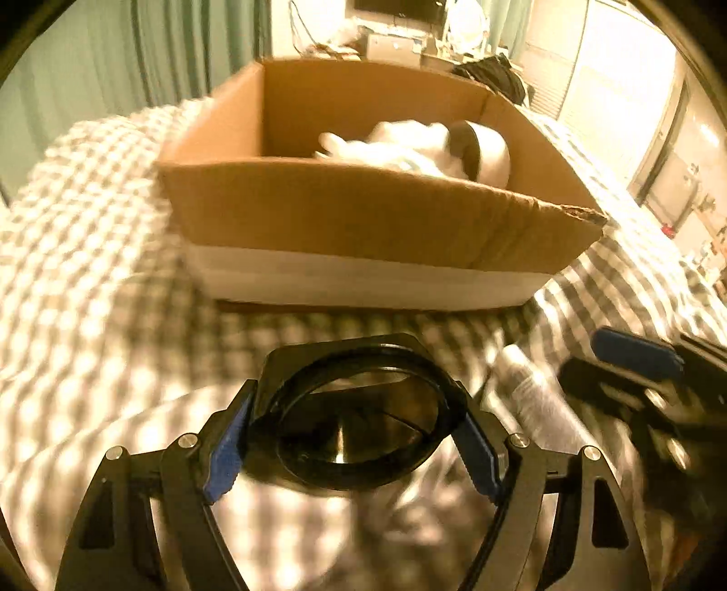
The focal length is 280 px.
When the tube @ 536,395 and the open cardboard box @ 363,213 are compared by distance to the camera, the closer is the open cardboard box.
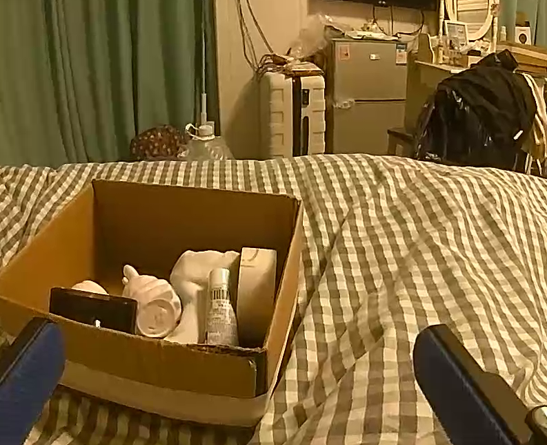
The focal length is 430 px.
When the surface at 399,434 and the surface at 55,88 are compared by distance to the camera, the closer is the surface at 399,434.
